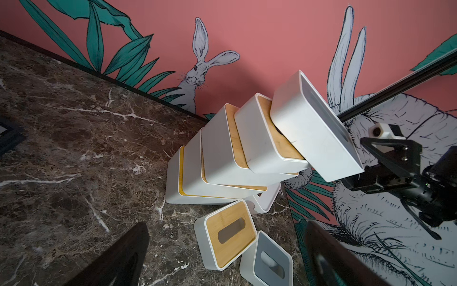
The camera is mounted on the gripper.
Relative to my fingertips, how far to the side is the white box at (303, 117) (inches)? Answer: Best guess: 4.6 inches right.
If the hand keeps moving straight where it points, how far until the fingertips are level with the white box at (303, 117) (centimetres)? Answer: Something like 16.1 centimetres.
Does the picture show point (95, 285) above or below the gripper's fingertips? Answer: Point (95, 285) appears below the gripper's fingertips in the picture.
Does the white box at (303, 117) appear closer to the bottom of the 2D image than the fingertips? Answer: No.
